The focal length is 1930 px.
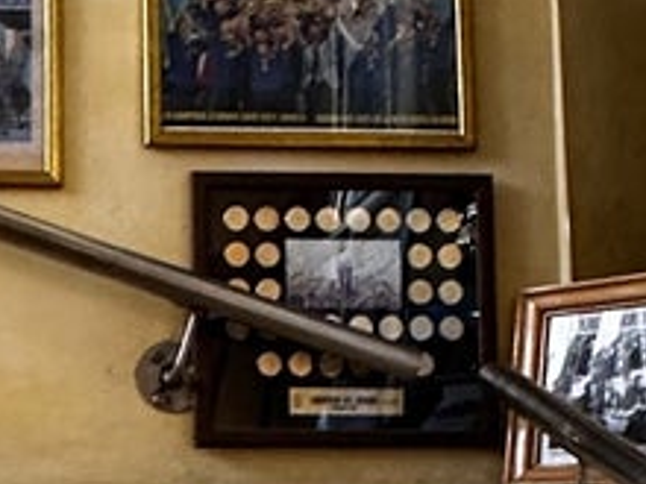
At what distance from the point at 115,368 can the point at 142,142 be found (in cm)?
25

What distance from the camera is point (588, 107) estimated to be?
2.22 metres

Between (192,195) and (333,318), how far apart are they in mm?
204

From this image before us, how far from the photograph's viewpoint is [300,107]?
2140mm

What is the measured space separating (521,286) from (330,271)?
0.22m

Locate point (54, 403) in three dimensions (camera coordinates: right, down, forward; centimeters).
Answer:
(-29, 17, 205)

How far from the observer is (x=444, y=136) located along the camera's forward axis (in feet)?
7.12

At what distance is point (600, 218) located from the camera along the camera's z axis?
7.21 ft

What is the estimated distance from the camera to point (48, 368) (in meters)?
2.06

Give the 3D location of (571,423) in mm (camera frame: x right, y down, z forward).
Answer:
(222, 163, 1751)

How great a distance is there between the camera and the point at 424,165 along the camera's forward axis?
2.17 m

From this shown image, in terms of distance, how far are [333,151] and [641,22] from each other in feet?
1.29

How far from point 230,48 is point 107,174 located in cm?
20

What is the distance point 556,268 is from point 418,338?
188 mm

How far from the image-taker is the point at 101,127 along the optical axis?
2108mm

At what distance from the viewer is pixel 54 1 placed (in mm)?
2112

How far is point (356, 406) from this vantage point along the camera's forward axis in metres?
2.09

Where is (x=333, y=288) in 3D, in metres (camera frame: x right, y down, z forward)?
(0.01, 0.05, 2.11)
